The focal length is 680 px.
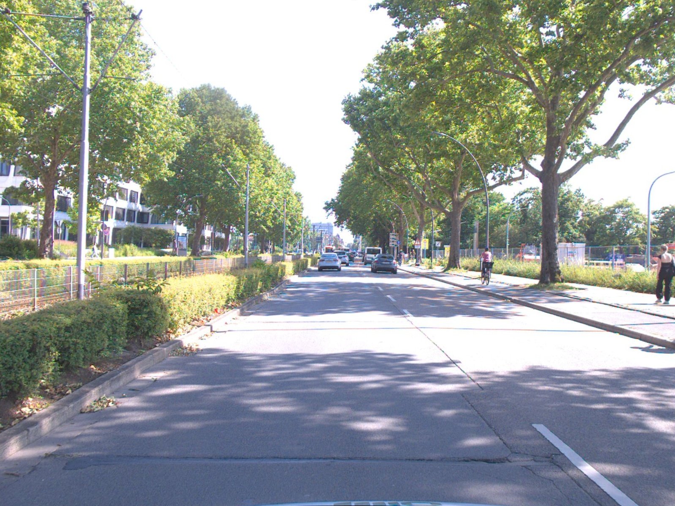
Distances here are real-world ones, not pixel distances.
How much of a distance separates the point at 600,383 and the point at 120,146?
46.2 meters

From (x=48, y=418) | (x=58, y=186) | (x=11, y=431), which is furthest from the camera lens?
(x=58, y=186)

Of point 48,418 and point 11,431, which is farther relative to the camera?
point 48,418

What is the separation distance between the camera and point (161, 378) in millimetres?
8535

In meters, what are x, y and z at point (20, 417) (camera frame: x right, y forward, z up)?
(-2.79, 6.06, -1.38)

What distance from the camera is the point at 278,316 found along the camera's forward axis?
16.7m

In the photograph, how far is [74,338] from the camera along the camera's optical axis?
7.12m

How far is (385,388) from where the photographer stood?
7.86 m

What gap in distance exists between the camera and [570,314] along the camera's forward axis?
1780cm

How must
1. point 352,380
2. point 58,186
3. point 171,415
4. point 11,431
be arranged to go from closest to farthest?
1. point 11,431
2. point 171,415
3. point 352,380
4. point 58,186

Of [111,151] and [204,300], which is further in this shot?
[111,151]

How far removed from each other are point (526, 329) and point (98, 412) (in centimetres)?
1013

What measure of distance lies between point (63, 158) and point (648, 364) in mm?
55390

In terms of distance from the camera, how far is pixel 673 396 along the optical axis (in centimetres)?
773

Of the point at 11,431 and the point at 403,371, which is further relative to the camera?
the point at 403,371

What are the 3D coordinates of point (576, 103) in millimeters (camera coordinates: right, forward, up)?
(9235, 26135, 5525)

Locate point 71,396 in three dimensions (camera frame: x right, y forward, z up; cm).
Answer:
(-265, 685, -136)

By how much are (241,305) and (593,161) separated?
1709cm

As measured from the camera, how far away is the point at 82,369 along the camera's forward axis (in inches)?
290

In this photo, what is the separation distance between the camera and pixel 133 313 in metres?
9.76

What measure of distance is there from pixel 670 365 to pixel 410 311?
27.6ft

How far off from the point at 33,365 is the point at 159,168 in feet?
171

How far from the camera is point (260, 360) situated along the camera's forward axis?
9850mm
